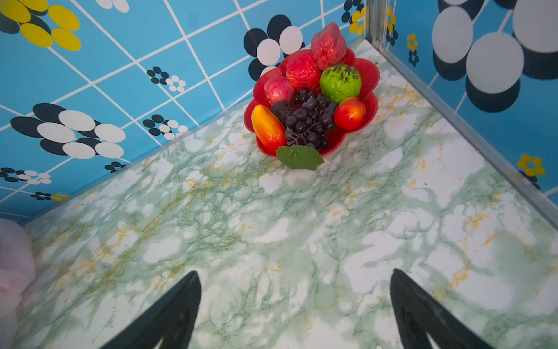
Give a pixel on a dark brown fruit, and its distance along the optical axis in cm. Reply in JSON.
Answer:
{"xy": [282, 109], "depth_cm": 35.1}

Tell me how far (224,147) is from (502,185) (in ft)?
1.55

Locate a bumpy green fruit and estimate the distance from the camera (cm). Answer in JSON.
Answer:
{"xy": [340, 79], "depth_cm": 32.4}

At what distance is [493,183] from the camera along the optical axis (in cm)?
26.0

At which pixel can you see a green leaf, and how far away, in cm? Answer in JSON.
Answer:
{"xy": [298, 157], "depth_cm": 30.6}

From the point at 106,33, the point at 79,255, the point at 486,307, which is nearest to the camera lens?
the point at 486,307

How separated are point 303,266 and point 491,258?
22.9cm

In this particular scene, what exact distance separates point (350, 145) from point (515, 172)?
0.23 meters

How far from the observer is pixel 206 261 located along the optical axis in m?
0.33

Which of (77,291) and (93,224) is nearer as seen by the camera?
(77,291)

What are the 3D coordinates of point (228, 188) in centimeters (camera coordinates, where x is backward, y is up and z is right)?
(-38.6, -3.4, -13.0)

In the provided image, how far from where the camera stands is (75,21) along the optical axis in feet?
1.05

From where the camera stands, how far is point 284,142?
1.069 feet

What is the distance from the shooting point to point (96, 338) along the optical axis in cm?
33.5

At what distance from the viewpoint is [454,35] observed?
308 mm

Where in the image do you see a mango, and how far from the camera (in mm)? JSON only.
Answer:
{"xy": [268, 127], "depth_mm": 316}

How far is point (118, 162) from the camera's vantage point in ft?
1.76

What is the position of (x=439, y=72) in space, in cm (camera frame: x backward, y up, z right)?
(-36.2, 17.0, 26.8)

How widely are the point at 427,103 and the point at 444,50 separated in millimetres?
90

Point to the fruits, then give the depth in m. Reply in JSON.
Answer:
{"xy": [311, 99], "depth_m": 0.324}

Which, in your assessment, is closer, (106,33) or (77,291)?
(106,33)

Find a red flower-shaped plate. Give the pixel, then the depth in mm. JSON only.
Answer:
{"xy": [372, 79], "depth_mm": 337}

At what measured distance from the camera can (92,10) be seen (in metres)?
0.32
